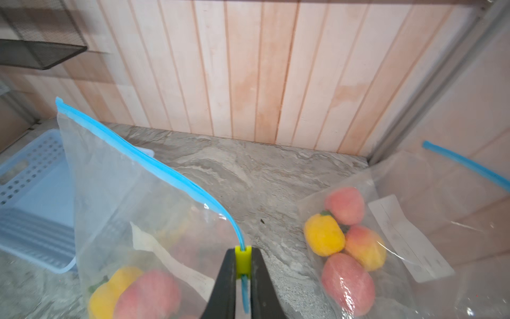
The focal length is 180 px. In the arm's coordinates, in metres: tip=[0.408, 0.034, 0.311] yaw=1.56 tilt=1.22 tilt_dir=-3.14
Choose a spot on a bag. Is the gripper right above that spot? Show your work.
Bag: at (436, 264)
Going straight down, the gripper lands at: (246, 258)
Gap right in the picture: about 0.304 m
Gap up in the picture: about 0.055 m (as if seen from straight overhead; perspective puts the point's pixel below the landing spot)
Picture right, in the arm's axes = (cos(yaw), sin(yaw)) = (cos(1.56), sin(1.56)) = (0.011, 1.000)
Picture up, in the arm's axes = (-sin(yaw), cos(yaw)) = (-1.000, 0.011)
Move = gap right * picture right + gap up * picture up = 0.304 * (0.011, 1.000) + 0.055 * (-1.000, 0.011) = (-0.052, 0.305) m
New position = tip + move = (0.408, 0.034) + (-0.052, 0.305) = (0.356, 0.339) m
Distance to move = sqrt((-0.052)^2 + 0.305^2) = 0.309 m
Lined up (within 0.02 m)? 0.309 >= 0.02, so no
